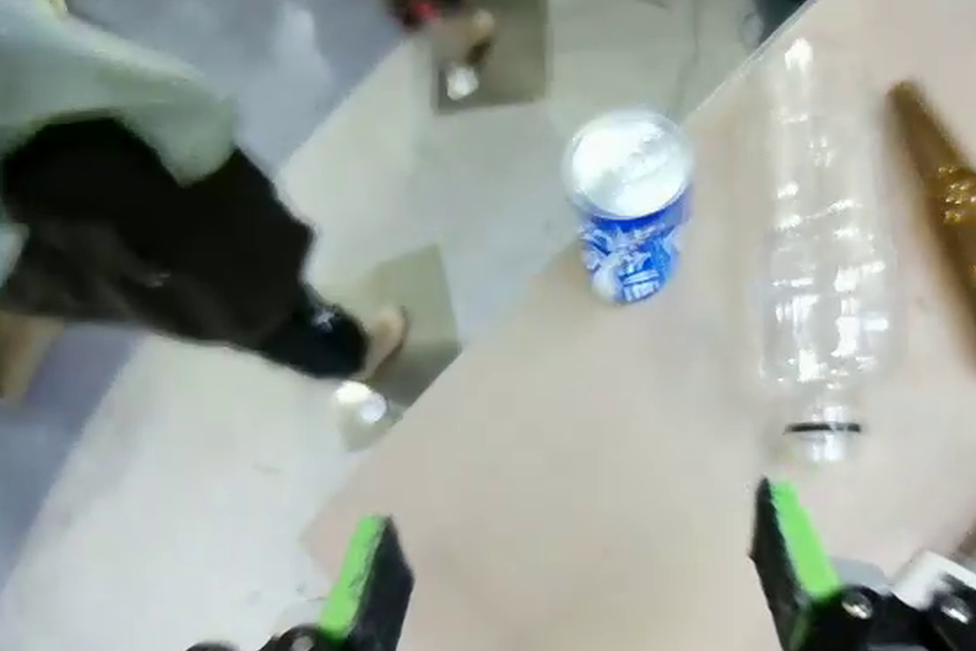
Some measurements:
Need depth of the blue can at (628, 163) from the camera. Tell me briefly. Approximately 26.8 cm.
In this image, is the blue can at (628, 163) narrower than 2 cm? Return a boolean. False
